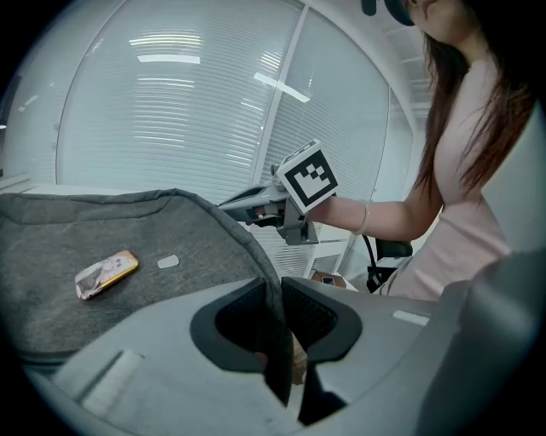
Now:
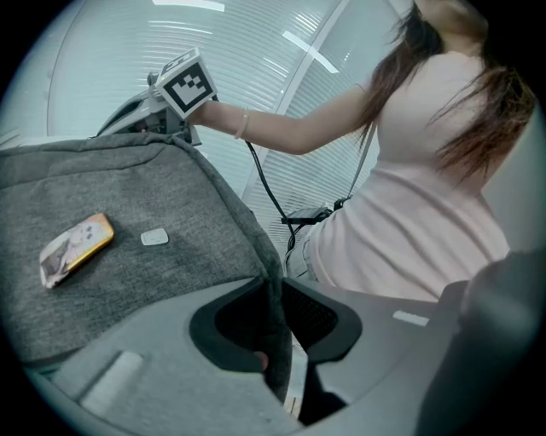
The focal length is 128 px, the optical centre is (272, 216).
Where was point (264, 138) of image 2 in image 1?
moved
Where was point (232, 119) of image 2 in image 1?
moved
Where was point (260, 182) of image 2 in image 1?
hidden
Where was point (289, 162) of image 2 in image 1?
hidden
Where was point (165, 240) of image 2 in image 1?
[177, 263]
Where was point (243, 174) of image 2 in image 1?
hidden
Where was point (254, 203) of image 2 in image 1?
[256, 236]
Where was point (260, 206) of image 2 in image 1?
[262, 238]
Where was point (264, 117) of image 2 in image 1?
moved
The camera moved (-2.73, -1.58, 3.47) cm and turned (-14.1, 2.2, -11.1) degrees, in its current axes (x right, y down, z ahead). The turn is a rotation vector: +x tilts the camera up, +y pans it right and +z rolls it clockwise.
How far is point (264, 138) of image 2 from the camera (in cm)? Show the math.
In image 1: it moved, so can't triangulate
Depth by eye ≈ 23.3 cm
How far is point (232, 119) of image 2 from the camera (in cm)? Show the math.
In image 1: it moved, so can't triangulate
Depth by eye ≈ 20.0 cm
